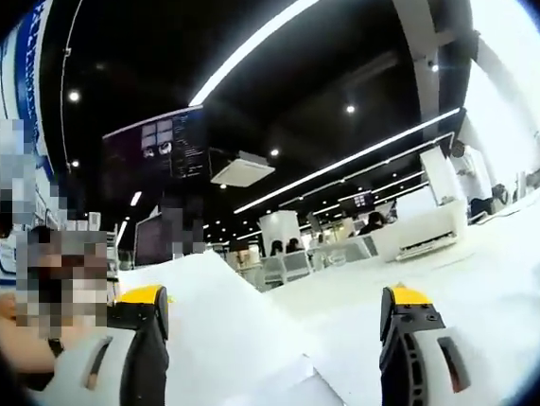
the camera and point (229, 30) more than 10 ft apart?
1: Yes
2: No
2
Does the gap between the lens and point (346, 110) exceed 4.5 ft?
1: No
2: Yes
2
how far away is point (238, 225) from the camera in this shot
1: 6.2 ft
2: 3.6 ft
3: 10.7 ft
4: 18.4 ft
4
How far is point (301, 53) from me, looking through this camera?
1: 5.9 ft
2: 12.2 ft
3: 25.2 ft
1
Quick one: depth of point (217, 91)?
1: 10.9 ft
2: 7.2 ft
2
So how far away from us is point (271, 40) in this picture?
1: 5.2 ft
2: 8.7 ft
1
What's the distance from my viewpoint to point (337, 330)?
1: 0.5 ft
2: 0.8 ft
2
